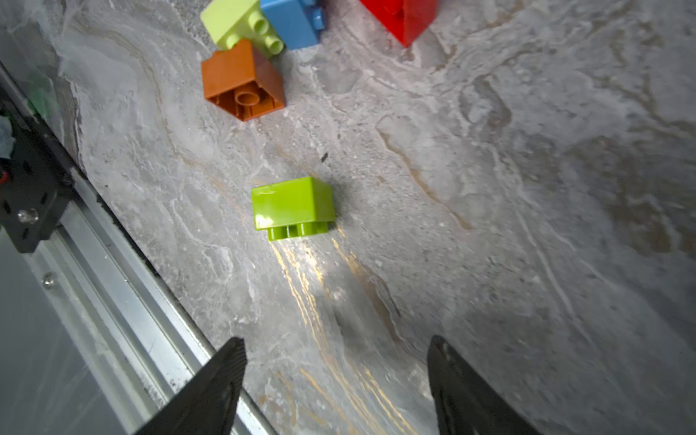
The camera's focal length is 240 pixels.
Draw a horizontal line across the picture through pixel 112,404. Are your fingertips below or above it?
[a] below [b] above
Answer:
[b]
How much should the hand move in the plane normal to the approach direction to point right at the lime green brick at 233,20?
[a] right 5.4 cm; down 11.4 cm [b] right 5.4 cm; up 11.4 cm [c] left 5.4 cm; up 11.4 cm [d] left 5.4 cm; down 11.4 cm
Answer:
[c]
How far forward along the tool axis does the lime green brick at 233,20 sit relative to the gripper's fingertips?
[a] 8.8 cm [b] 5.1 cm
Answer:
[a]
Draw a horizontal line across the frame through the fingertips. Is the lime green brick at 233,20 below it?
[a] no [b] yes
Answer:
[a]
